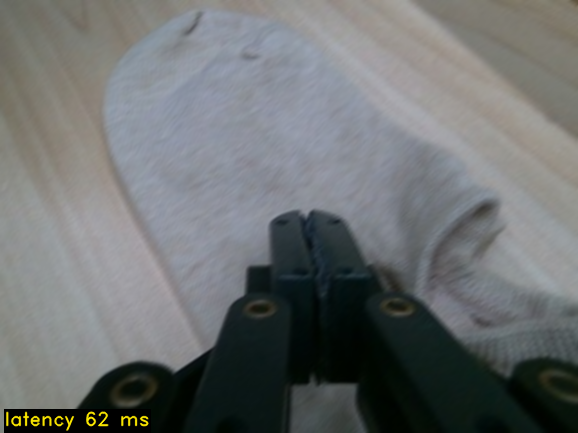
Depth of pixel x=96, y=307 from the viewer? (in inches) 4.5 in
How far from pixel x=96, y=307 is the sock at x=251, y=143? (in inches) 2.7 in
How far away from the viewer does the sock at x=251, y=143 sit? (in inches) 4.8 in
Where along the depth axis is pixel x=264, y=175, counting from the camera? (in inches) 4.4 in
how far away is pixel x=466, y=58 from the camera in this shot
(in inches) 5.4 in
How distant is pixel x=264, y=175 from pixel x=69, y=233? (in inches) 2.6 in
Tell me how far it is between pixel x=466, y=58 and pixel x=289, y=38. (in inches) 2.4 in
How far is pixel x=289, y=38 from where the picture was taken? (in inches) 5.6 in
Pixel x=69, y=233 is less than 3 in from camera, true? no
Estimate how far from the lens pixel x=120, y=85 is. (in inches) 5.5 in
